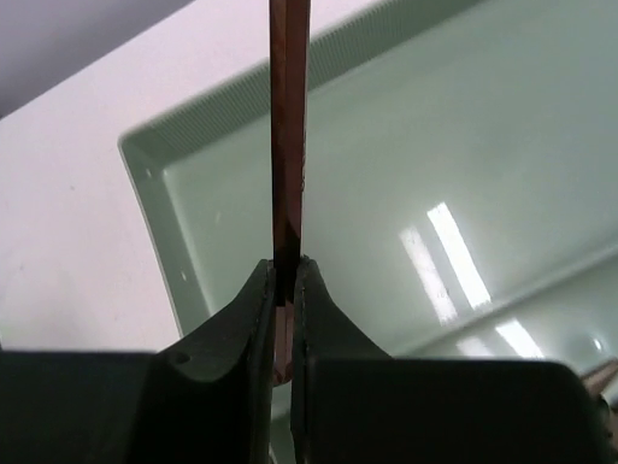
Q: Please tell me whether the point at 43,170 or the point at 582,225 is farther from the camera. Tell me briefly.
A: The point at 43,170, it's more distant.
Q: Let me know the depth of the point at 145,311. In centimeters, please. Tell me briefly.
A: Estimated at 48.5 centimetres.
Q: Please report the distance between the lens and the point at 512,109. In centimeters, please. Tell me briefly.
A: I'd estimate 25.2 centimetres.
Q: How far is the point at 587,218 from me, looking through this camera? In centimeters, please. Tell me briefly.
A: Its depth is about 22.9 centimetres.
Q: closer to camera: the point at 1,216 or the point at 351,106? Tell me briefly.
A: Looks like the point at 351,106.
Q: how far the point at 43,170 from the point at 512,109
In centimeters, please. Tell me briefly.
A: 53.9 centimetres or so.
